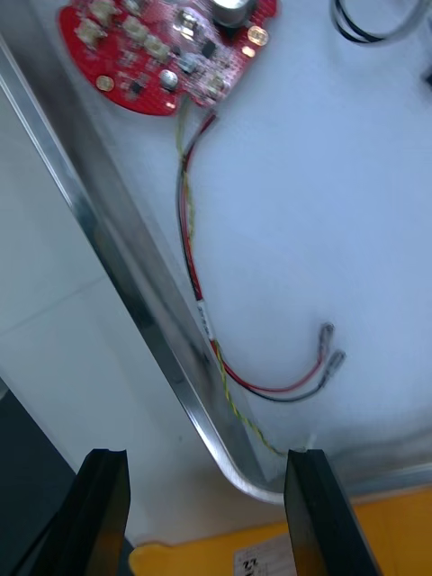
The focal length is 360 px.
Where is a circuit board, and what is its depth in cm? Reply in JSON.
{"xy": [144, 57], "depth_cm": 15.1}
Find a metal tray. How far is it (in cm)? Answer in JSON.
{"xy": [135, 255], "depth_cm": 18.0}
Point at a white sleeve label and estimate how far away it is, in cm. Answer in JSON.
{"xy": [274, 556], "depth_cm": 23.2}
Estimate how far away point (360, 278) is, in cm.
17.9
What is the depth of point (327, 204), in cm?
17.0
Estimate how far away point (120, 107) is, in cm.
17.2
